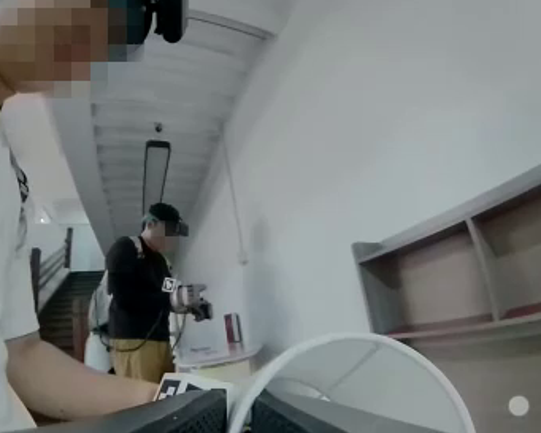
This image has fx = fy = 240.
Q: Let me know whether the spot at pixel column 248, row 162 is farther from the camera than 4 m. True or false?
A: False
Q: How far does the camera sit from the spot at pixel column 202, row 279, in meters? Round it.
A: 2.8 m
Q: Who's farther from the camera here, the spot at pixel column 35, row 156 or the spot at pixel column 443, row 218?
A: The spot at pixel column 35, row 156
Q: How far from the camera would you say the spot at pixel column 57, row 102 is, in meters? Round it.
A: 1.5 m
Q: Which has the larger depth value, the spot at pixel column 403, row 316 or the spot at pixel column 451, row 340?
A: The spot at pixel column 403, row 316
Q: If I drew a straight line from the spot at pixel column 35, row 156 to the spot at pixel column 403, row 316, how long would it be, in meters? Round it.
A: 5.0 m
